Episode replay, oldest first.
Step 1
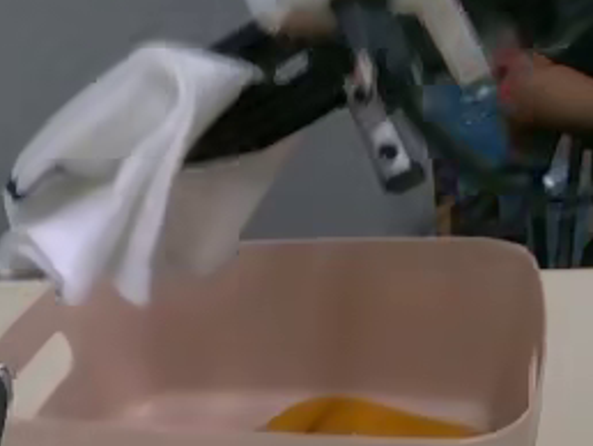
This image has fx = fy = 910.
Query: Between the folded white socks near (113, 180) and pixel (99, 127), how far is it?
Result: ~0.7 in
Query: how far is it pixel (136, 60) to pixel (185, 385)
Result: ~11.2 in
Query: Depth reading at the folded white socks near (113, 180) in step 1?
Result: ~10.9 in
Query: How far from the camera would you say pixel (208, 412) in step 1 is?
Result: ~19.9 in
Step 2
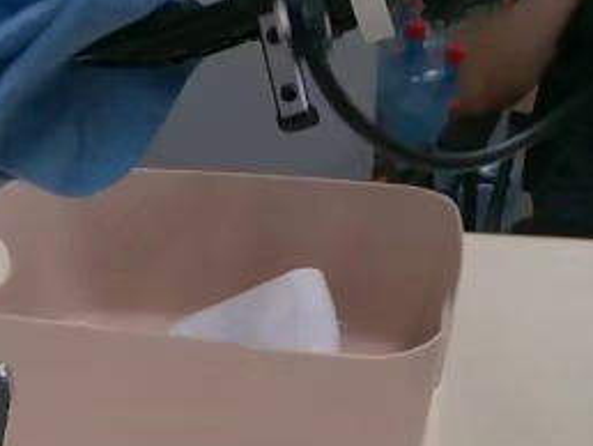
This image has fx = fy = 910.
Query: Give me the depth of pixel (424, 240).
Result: ~18.5 in
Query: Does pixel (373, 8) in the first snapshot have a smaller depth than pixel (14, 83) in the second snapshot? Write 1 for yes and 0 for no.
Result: 1
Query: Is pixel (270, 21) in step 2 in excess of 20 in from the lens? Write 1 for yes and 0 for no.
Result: 0
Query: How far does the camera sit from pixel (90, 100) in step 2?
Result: ~12.1 in
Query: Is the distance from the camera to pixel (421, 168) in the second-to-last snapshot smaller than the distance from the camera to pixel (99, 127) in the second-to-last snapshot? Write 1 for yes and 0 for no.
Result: 1
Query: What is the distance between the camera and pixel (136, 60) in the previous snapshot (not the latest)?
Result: ~10.7 in
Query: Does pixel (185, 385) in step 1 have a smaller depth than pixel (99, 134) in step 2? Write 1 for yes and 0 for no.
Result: 0
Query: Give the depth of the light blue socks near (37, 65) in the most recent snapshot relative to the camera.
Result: ~11.0 in
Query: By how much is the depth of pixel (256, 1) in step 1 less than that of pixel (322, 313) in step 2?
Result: 7.9 in
